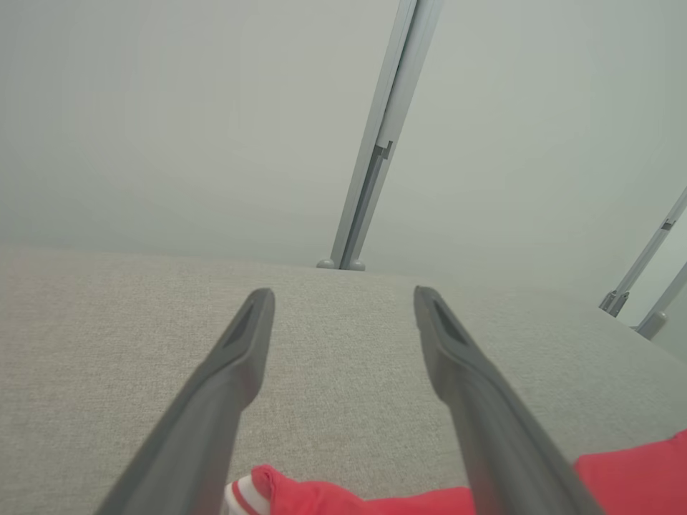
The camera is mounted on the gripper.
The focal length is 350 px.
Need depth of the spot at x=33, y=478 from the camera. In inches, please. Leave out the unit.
6.3
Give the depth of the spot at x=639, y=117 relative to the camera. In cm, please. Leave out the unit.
82.2
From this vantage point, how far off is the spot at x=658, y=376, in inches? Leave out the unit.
16.2
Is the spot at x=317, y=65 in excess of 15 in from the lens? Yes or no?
Yes.
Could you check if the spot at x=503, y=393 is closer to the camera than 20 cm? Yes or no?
Yes.
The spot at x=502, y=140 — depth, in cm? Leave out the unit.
75.4
